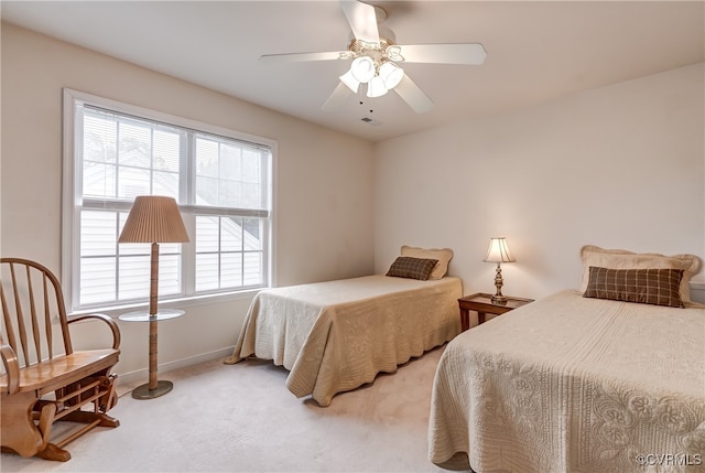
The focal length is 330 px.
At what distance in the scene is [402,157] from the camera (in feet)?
14.4

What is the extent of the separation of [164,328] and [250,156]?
1.78 meters

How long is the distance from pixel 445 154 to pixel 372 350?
2508 millimetres

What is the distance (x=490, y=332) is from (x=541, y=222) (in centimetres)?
202

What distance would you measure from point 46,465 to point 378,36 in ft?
8.79

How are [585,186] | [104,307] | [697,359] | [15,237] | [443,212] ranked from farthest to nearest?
[443,212], [585,186], [104,307], [15,237], [697,359]

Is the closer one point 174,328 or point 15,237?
point 15,237

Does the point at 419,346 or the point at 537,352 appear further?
the point at 419,346

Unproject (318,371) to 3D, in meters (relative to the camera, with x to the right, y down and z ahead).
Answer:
(-0.23, 0.94, 2.31)

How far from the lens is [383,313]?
275 centimetres

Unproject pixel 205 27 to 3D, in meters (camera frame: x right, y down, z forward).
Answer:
(-0.93, -1.32, 2.09)

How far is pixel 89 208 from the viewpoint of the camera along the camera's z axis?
94.7 inches

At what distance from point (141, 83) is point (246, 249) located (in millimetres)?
1638

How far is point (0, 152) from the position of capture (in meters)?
2.03

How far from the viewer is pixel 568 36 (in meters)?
2.17

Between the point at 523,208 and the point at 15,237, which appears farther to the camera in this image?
the point at 523,208

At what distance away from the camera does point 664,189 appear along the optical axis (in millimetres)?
2668

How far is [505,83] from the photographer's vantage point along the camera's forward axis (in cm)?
284

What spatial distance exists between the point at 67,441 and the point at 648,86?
4689mm

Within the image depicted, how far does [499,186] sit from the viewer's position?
11.7 ft

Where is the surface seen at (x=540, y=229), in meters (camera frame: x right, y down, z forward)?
(1.87, -0.07, 3.29)

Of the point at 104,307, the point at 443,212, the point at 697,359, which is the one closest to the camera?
the point at 697,359

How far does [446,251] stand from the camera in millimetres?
3928
